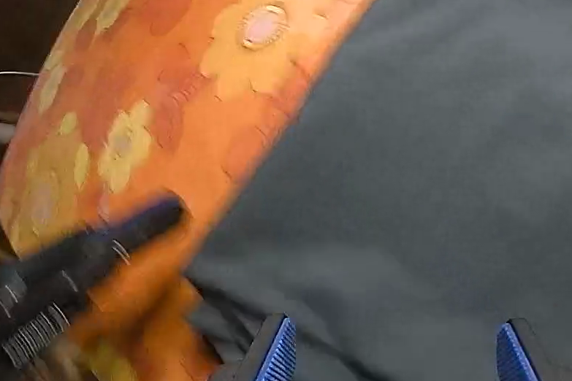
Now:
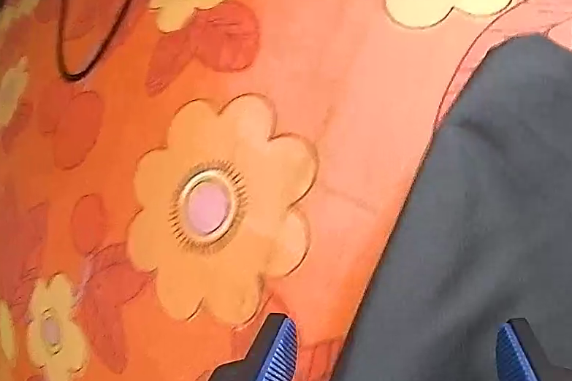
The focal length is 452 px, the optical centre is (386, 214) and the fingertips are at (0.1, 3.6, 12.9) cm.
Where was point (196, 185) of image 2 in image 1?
[257, 17]
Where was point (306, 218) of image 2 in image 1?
[328, 18]
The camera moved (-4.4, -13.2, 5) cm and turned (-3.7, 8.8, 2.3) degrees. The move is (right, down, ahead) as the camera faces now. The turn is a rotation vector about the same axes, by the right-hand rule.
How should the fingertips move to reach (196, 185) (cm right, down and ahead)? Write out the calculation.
In image 1: (257, 17)
Lens distortion: too large to triangulate
Depth ≈ 20.0 cm
Right of the camera ≈ -9.0 cm
Down from the camera ≈ -1.4 cm
Offset = (right, down, depth) - fingertips = (-9.0, -1.4, 20.0) - (0.1, 3.6, 12.9) = (-9.1, -5.0, 7.1) cm
Between the fingers? no
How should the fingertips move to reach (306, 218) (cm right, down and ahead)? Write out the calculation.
In image 1: (328, 18)
Lens distortion: too large to triangulate
Depth ≈ 18.4 cm
Right of the camera = (x - centre x) * depth / focal length = (306 - 386) * 18.4 / 452 = -3.3 cm
Down from the camera = (y - centre y) * depth / focal length = (218 - 214) * 18.4 / 452 = 0.2 cm
Offset = (right, down, depth) - fingertips = (-3.3, 0.2, 18.4) - (0.1, 3.6, 12.9) = (-3.4, -3.4, 5.5) cm
Between the fingers? no
